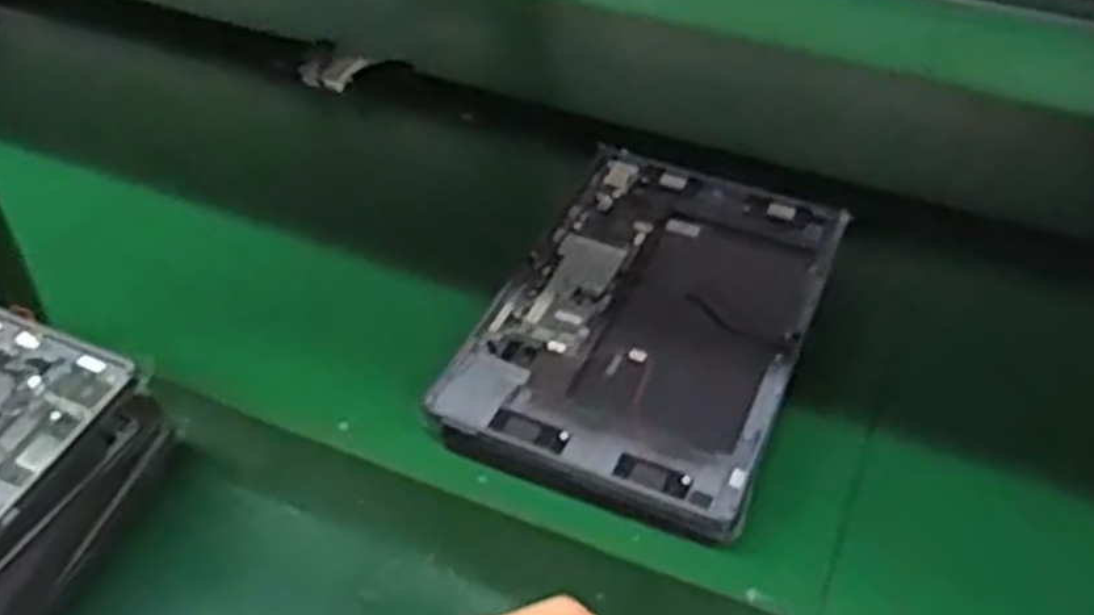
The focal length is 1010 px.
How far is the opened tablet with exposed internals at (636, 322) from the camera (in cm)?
58.3
